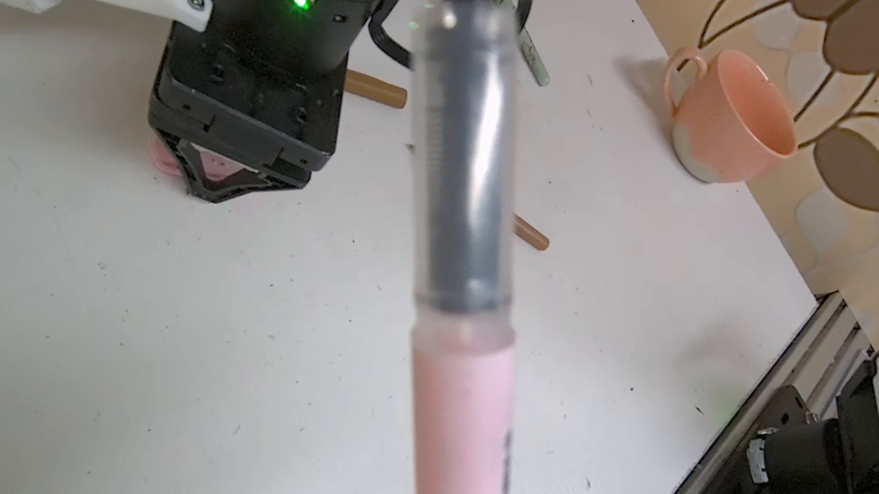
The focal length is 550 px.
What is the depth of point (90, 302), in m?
0.25
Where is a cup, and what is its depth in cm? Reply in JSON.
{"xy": [730, 119], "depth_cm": 49.6}
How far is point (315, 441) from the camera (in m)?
0.28
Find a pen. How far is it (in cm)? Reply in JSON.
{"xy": [459, 447], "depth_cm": 5.9}
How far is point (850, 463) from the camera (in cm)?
38.0
